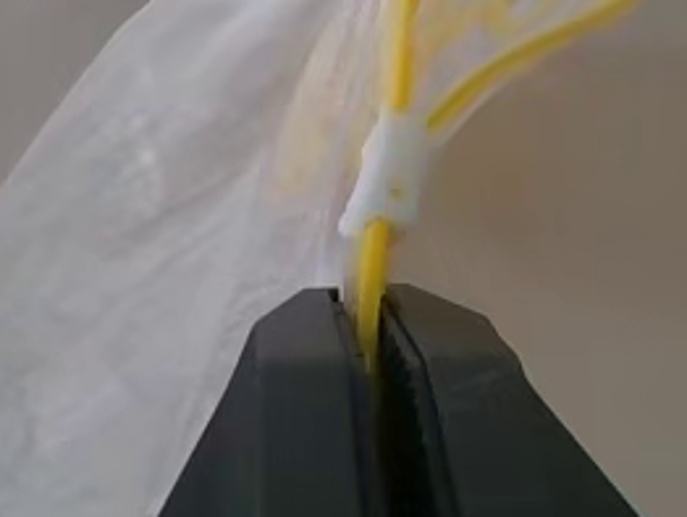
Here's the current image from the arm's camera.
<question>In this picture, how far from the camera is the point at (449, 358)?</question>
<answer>3.1 inches</answer>
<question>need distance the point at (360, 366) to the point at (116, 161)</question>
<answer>6.9 inches</answer>
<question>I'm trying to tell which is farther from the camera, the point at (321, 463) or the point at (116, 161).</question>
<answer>the point at (116, 161)</answer>
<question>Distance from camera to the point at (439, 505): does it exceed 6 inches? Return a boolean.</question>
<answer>false</answer>
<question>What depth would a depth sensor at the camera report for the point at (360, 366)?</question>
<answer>3.1 inches</answer>
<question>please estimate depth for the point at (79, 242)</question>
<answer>9.1 inches</answer>
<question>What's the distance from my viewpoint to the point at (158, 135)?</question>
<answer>9.6 inches</answer>
